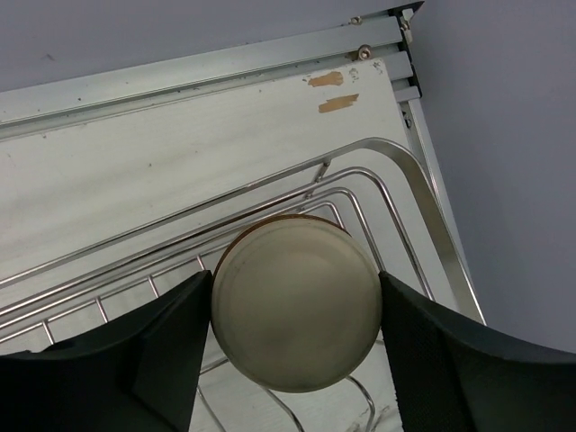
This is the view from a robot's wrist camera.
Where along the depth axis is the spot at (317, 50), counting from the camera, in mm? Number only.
268
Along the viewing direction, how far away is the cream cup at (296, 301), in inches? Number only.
5.0
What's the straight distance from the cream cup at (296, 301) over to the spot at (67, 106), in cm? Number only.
20.8
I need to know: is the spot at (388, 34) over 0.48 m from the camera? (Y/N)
N
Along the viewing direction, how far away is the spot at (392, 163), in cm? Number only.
26.5
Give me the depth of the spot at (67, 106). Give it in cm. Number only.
22.9
